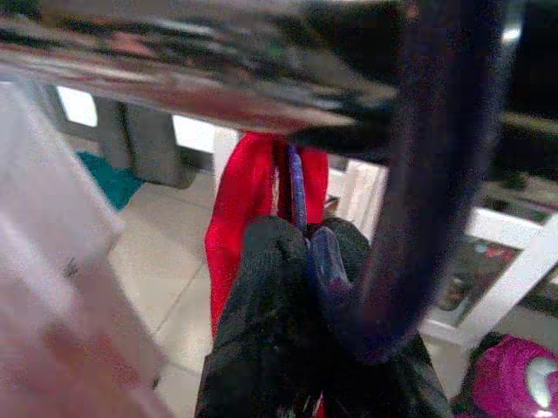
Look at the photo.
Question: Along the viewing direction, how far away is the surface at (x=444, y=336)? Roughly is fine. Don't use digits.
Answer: ninety centimetres

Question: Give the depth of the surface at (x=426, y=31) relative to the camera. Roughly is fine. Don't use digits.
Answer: five centimetres

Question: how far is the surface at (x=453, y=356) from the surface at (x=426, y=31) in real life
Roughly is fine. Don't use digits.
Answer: one hundred four centimetres

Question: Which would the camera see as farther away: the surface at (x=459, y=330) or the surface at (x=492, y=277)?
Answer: the surface at (x=459, y=330)

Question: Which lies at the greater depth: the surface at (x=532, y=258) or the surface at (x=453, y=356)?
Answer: the surface at (x=453, y=356)

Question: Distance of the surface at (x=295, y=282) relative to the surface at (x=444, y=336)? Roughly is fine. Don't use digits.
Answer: ninety-nine centimetres

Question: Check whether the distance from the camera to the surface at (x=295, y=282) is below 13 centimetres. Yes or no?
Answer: yes

